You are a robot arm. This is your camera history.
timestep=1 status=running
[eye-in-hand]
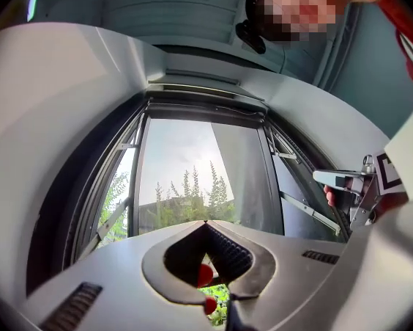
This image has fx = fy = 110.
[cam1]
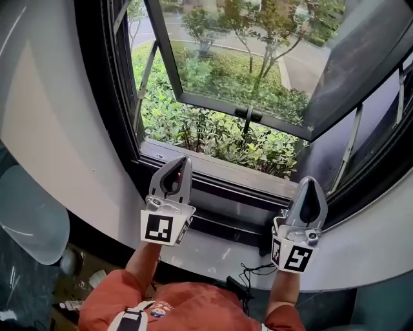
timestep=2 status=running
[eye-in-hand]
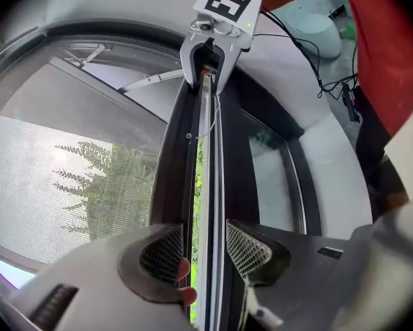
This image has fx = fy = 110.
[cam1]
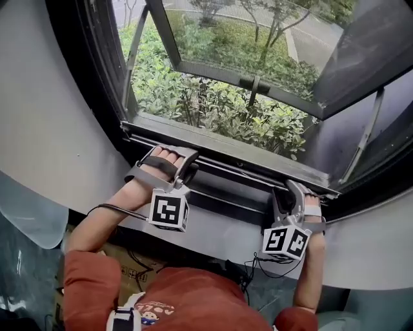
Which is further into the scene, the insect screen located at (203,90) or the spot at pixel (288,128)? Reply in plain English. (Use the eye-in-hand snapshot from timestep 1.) Of the insect screen located at (203,90) and the spot at pixel (288,128), the one with the larger depth is the insect screen located at (203,90).
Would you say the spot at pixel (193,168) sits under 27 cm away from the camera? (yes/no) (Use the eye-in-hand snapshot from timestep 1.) no
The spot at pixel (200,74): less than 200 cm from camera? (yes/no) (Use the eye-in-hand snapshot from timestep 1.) yes
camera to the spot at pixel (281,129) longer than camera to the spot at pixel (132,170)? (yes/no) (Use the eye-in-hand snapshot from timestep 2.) yes
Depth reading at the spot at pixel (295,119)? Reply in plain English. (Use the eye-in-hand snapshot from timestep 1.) By my estimate, the spot at pixel (295,119) is 45 cm from the camera.
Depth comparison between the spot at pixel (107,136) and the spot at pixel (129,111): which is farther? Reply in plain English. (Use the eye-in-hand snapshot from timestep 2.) Ranking the spot at pixel (107,136) and the spot at pixel (129,111) by depth, the farther comes out as the spot at pixel (129,111).
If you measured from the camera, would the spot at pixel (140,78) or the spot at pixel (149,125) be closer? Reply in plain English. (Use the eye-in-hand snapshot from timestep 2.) Of the spot at pixel (140,78) and the spot at pixel (149,125), nearest the camera position is the spot at pixel (140,78).
